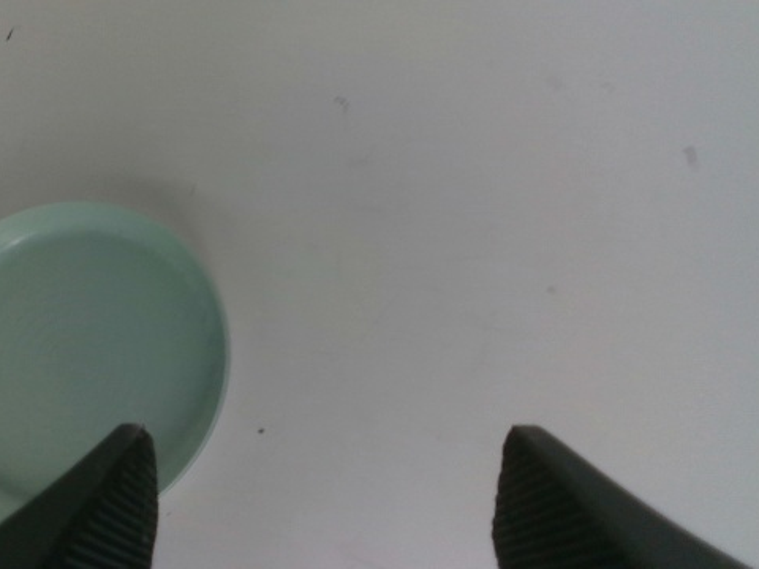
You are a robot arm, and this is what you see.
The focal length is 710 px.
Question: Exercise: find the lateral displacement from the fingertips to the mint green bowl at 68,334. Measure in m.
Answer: left by 0.142 m

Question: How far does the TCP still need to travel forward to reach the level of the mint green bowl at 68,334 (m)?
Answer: 0.298 m

